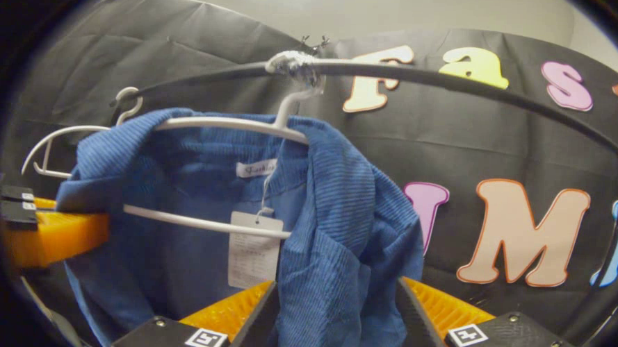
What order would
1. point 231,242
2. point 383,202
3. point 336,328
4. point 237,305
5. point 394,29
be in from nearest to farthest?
1. point 237,305
2. point 336,328
3. point 231,242
4. point 383,202
5. point 394,29

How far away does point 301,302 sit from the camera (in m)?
0.16

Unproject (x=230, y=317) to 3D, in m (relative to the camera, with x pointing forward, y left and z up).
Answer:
(0.084, 0.043, -0.080)

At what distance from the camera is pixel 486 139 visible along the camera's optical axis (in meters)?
0.45

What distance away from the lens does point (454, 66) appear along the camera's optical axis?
554mm

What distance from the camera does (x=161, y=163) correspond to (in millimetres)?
167

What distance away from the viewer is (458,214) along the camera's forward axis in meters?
0.45

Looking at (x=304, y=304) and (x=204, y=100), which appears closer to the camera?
(x=304, y=304)

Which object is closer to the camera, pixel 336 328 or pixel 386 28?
pixel 336 328

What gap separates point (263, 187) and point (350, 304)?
14.1cm

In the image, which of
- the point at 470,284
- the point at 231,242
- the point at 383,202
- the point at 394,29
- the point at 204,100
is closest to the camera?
the point at 231,242

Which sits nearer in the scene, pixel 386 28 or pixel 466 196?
pixel 466 196

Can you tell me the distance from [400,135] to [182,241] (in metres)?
0.63

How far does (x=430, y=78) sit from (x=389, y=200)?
0.488 feet

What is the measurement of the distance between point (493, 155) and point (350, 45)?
88.4cm

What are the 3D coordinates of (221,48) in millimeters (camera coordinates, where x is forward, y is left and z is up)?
(688, 360, 565)

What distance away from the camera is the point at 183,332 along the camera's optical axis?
0.06 metres

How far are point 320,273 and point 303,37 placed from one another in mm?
1310

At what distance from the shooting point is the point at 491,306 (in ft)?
1.05

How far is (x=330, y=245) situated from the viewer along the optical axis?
158 millimetres

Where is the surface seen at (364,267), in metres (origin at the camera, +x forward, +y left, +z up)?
(0.196, -0.054, -0.106)

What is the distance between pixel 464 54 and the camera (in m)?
0.53
